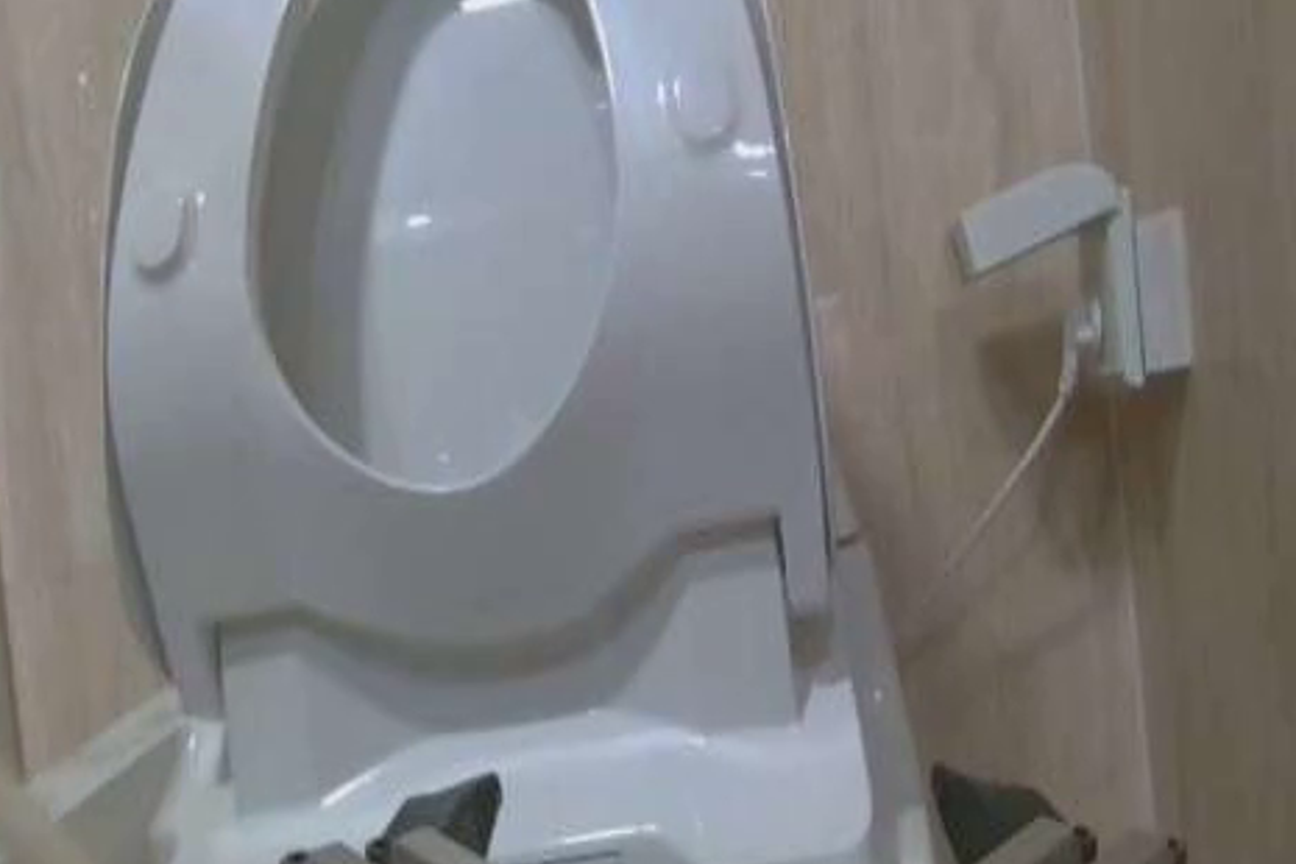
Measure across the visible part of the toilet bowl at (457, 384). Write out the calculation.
True size ≈ 36.8 cm
Opposite edges: (111, 439), (808, 329)
Size in pixels = √((808 - 111)² + (439 - 329)²) = 706 px
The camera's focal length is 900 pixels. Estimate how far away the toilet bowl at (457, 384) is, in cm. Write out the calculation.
Depth = focal length · true size / size in pixels = 900 · 36.8 / 706 = 46.9 cm
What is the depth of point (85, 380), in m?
0.85
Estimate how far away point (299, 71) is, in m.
0.52
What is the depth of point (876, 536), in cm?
79.0
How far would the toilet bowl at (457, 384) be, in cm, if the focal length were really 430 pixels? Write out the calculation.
Depth = focal length · true size / size in pixels = 430 · 36.8 / 706 = 22.4 cm
